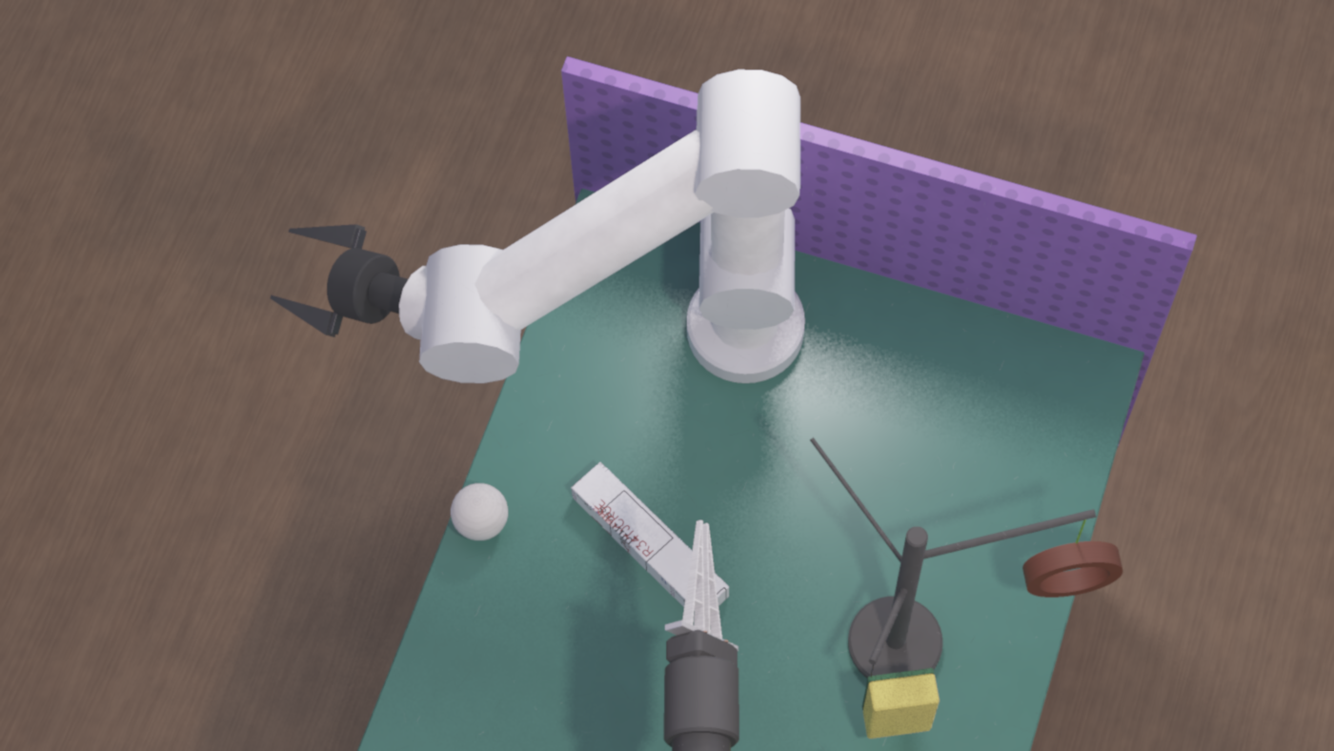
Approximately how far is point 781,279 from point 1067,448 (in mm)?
424

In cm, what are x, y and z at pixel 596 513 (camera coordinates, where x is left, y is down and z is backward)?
(8.3, 16.1, -294.0)

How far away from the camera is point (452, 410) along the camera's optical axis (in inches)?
153.16

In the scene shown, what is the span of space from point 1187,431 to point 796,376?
1.041 meters

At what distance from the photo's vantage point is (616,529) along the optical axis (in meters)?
2.925

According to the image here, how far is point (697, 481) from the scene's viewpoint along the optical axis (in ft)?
9.795

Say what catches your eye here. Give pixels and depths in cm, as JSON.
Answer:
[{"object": "ball", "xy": [479, 512], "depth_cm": 290.5}, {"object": "sponge", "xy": [899, 702], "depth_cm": 268.9}]

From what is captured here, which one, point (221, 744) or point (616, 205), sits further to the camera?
point (221, 744)

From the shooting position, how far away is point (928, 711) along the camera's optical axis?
106.99 inches

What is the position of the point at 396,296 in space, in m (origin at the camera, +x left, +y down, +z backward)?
(0.302, -0.088, -2.808)

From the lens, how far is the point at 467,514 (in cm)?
290.7

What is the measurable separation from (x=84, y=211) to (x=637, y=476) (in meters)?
1.443

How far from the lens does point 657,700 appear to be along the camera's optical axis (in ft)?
9.433

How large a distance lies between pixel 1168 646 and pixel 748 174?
1.439m

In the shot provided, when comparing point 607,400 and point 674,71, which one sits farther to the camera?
point 674,71

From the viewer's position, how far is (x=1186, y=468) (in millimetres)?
3829

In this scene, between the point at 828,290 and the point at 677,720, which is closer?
the point at 677,720

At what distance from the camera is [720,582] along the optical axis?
2.896 meters
